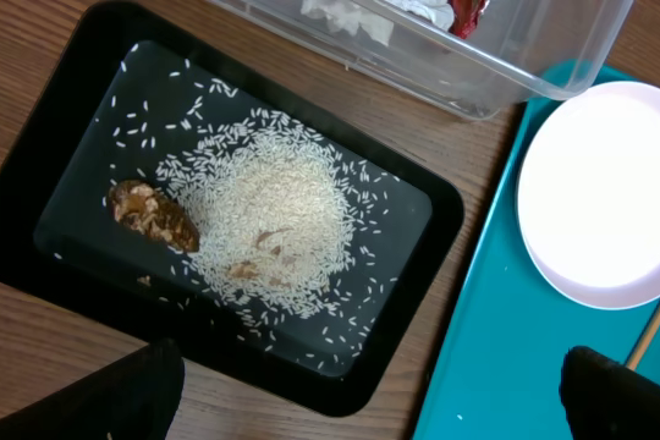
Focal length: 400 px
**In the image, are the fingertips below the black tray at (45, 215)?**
Yes.

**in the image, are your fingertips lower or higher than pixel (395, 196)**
Lower.

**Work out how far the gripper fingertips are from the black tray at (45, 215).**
11.2 in.

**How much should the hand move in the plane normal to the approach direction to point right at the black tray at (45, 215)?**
Left 8.8 in; down 1.7 in.

